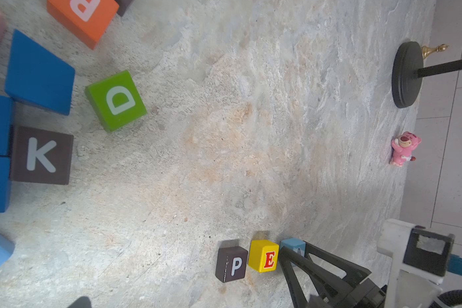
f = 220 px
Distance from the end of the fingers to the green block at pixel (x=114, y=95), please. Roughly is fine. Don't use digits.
Thirteen centimetres
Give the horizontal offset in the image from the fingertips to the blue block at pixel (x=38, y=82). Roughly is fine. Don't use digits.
Left by nine centimetres
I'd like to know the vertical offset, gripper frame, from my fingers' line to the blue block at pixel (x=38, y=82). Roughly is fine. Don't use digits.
Up by eight centimetres
